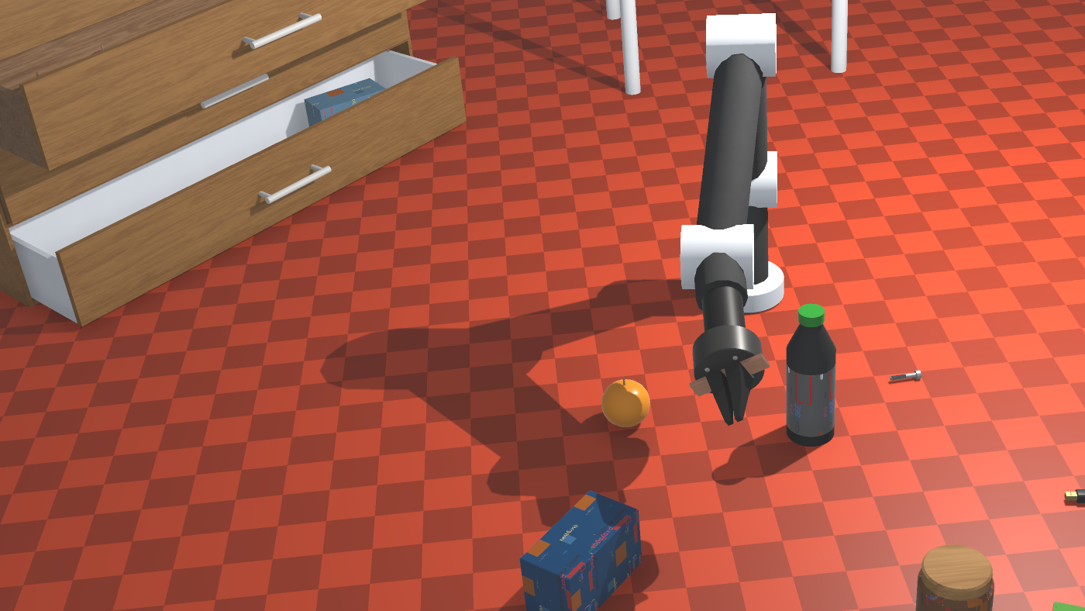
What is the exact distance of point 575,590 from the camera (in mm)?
1483

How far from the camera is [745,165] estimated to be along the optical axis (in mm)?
1689

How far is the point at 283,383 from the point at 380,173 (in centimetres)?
61.3

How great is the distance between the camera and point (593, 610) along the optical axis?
152.7 cm

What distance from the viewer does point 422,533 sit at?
5.460ft

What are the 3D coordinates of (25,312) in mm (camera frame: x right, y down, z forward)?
(-780, 10, 2175)

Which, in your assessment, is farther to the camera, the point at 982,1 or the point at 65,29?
the point at 982,1

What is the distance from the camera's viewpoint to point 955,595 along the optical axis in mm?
1340

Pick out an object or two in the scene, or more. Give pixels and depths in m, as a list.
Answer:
- box (583, 557): 1.494 m
- bolt (914, 374): 1.824 m

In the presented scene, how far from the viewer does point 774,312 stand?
1.988 m

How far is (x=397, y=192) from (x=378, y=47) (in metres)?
0.306

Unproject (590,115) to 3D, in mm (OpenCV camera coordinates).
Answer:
(87, -341, 2581)

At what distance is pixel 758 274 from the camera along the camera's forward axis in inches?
77.95

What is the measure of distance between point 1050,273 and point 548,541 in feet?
2.965

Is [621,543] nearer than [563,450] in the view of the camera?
Yes

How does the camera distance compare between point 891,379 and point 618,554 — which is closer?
point 618,554

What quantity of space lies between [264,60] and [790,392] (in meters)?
0.956

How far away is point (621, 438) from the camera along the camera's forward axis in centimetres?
178.1
